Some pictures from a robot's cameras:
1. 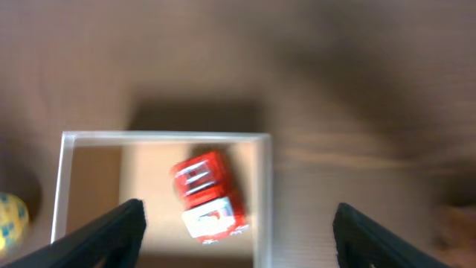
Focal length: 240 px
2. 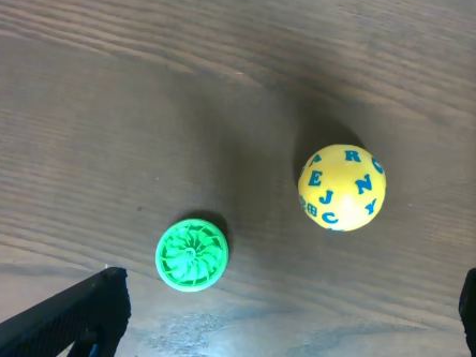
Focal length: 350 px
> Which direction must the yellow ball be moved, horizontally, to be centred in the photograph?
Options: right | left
left
